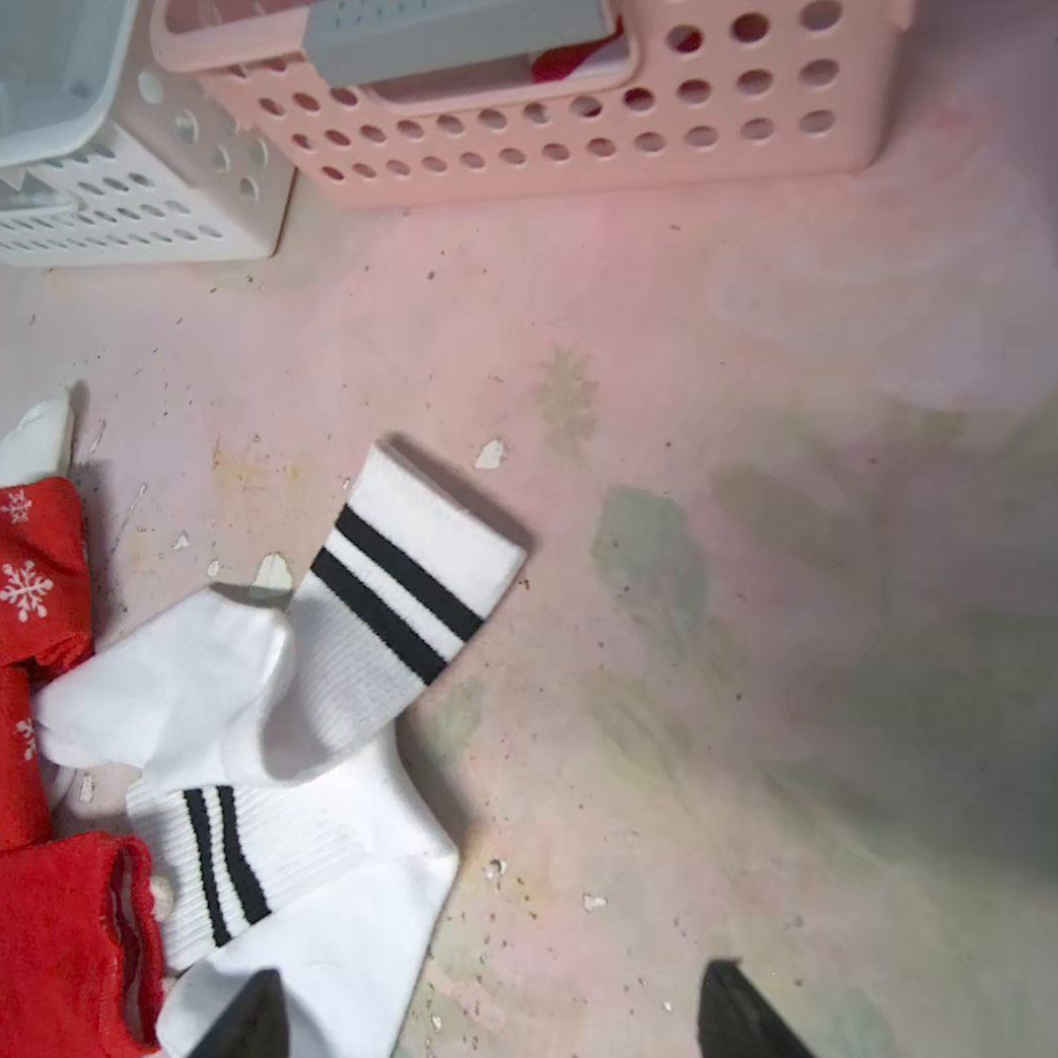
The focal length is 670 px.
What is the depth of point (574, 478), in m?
0.22
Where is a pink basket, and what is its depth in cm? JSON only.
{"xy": [734, 88], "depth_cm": 16.9}
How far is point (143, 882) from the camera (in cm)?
25.7
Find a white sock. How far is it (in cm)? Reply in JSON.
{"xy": [332, 860], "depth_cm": 23.3}
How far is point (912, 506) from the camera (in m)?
0.18
